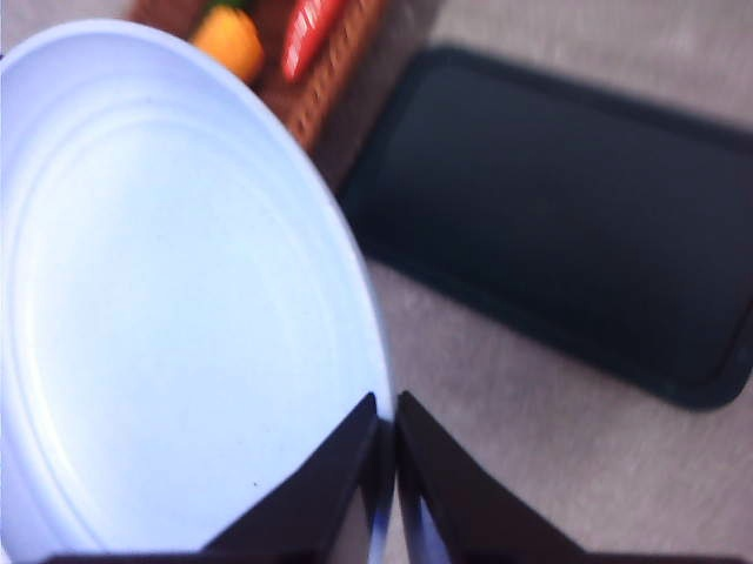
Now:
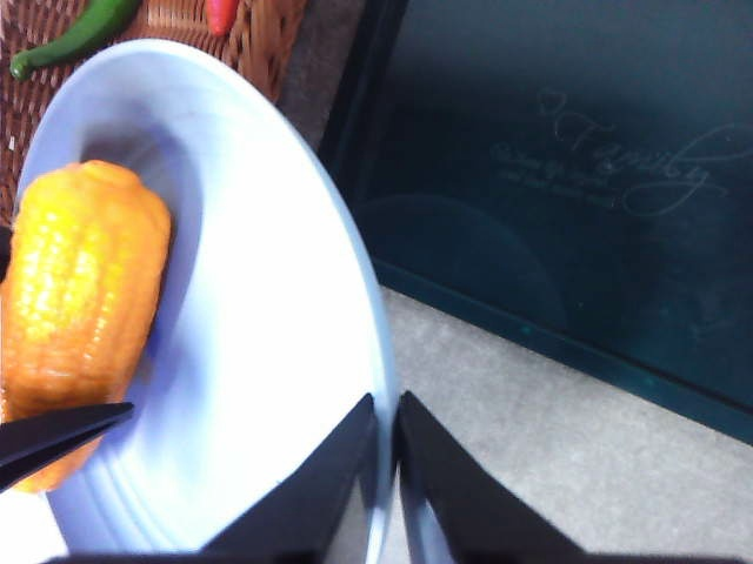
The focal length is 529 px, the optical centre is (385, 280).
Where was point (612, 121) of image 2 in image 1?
[552, 179]
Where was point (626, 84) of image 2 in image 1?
[562, 159]
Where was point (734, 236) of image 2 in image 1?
[618, 254]
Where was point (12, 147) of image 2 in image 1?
hidden
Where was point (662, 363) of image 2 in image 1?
[571, 328]
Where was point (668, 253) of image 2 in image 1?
[579, 260]
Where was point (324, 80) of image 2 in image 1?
[360, 127]
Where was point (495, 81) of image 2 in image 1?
[481, 146]
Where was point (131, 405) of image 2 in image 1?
hidden
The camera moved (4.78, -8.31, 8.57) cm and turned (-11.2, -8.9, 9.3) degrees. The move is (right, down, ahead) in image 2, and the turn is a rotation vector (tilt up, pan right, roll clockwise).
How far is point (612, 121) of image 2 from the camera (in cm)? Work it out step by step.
Same point in image 1: (552, 179)
Lens distortion: small
Corrected for the turn = (552, 179) rotated by (11.2, 8.9, -9.3) degrees = (632, 19)
Disparity in y = 19 - 121 = -102 px
Pixels from centre = 19 - 280 = -261 px
Depth = (focal length * move down - pixels from centre * move ahead) / disparity = (529 * (-8.31) - (-261) * 8.57) / (-102) = (-4395.99 - (-2236.77)) / (-102) = -2159.22 / (-102) = 21.2 cm
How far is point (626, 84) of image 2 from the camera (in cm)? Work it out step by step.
Same point in image 1: (562, 159)
Lens distortion: small
Corrected for the turn = (562, 159) rotated by (11.2, 8.9, -9.3) degrees = (642, -8)
Disparity in y = -8 - 84 = -92 px
Pixels from centre = -8 - 280 = -288 px
Depth = (focal length * move down - pixels from centre * move ahead) / disparity = (529 * (-8.31) - (-288) * 8.57) / (-92) = (-4395.99 - (-2468.16)) / (-92) = -1927.83 / (-92) = 21.0 cm
